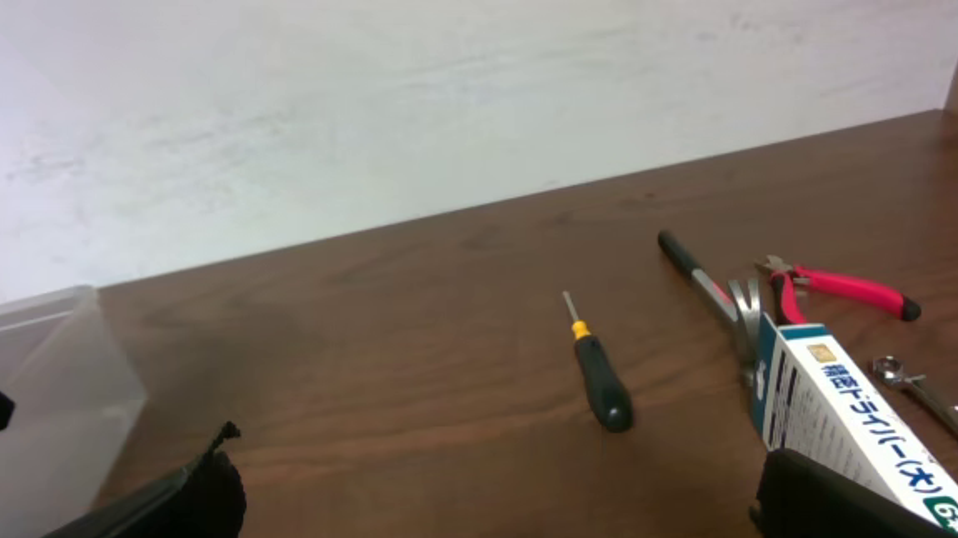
Prompt: from the fingertips, is the silver wrench at (950, 413) under 40 cm away
True or false?
Response: true

